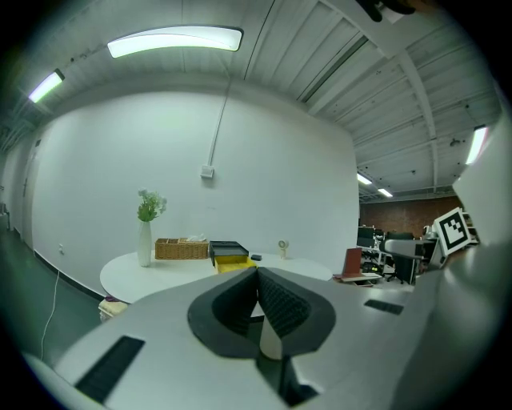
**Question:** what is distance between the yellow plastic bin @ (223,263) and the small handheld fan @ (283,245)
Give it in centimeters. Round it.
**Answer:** 42 cm

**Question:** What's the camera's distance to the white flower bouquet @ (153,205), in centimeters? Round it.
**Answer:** 43 cm

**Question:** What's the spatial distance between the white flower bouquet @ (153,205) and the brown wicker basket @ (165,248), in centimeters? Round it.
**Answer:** 28 cm

